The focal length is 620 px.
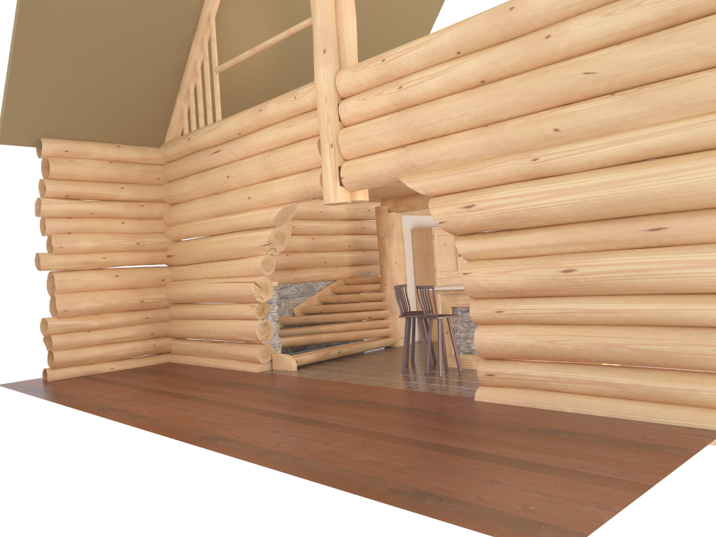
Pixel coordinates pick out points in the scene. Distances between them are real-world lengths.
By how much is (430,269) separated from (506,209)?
6281mm

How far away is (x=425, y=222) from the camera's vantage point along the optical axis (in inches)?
542

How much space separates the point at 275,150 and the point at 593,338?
588cm

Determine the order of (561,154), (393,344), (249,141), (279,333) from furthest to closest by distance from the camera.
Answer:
(393,344)
(279,333)
(249,141)
(561,154)

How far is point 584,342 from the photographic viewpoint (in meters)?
6.28

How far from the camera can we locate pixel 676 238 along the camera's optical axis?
5.76 metres

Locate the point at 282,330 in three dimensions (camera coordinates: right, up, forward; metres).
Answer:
(-1.45, -1.18, 11.84)

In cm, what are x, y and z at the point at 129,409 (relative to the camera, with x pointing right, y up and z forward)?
(-299, -184, 808)

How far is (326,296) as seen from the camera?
43.0ft

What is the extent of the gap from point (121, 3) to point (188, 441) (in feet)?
26.1

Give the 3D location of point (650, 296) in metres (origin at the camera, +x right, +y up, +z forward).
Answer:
(2.79, -0.27, 5.92)

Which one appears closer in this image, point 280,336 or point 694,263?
point 694,263

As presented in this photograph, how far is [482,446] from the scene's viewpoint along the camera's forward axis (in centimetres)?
540

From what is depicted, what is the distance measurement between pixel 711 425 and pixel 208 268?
8735 millimetres

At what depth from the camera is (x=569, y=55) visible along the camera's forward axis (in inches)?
256

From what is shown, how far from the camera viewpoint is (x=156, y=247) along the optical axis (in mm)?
12576

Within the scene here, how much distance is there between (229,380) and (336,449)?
4658 mm

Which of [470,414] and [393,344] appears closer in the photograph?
[470,414]

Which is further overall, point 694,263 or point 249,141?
point 249,141

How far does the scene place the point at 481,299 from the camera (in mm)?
7327

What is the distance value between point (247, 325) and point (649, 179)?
6953 millimetres

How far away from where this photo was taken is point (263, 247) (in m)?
10.4

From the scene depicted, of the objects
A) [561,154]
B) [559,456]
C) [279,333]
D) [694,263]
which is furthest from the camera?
[279,333]
